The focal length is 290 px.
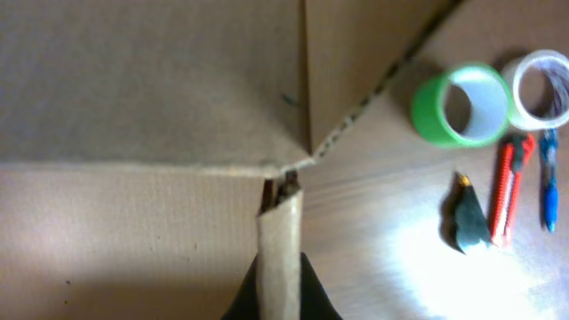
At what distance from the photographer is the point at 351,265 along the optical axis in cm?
35.2

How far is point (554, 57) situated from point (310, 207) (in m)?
0.353

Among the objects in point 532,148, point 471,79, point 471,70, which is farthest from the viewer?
point 532,148

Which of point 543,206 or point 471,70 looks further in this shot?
point 543,206

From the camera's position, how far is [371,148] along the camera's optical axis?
35.1 cm

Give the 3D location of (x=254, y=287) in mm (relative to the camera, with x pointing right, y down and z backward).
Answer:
(-7, 29, -66)

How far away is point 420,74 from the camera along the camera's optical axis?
0.356 m

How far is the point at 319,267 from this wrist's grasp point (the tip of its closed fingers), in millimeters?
272

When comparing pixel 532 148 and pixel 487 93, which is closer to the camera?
pixel 487 93

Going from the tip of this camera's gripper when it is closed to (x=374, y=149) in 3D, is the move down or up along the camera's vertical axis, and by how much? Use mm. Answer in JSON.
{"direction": "up", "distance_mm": 47}

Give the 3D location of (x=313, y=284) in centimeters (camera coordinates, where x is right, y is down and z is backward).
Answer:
(0.7, 3.0, -6.9)

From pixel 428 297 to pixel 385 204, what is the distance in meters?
0.135

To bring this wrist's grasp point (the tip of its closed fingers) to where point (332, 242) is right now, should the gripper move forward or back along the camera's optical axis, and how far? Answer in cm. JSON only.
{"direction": "forward", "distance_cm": 25.3}

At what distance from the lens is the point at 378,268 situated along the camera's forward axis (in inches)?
14.00

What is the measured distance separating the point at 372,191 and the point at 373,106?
4.09 inches

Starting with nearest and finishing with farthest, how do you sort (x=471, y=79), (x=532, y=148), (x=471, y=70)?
(x=471, y=70) → (x=471, y=79) → (x=532, y=148)

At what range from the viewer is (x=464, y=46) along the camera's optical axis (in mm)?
362

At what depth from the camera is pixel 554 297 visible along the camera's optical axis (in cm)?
38.5

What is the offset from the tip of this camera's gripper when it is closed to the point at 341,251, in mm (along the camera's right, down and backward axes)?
(69, 76, -254)

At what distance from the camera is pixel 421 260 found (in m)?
0.362

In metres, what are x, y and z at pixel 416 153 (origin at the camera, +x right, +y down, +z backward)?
(0.163, -0.009, -0.357)

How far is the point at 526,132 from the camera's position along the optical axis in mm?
375

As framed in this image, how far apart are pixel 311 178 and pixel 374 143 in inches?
3.48

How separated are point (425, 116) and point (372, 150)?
0.231 ft

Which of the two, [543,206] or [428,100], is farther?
[543,206]

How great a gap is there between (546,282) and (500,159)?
0.179 meters

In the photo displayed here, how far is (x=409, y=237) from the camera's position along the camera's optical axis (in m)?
0.359
